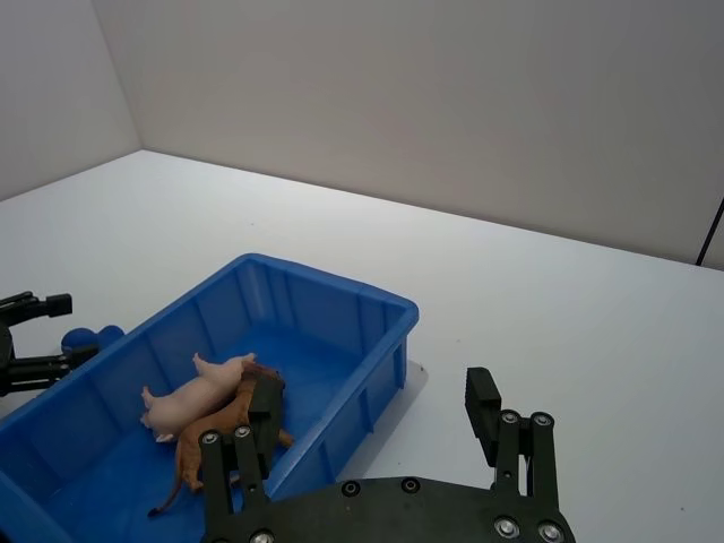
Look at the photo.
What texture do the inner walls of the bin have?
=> They are mostly smooth, with vertical ridges spaced along them.
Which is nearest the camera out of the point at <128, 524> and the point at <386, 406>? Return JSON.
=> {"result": "point at <128, 524>"}
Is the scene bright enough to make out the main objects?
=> Yes, the light is soft and a bit dim toward the edges, but the main objects are easy to make out.
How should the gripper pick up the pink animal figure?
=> Open the jaws, come down from above and close them gently around its body, taking care not to catch the brown figure beside it.
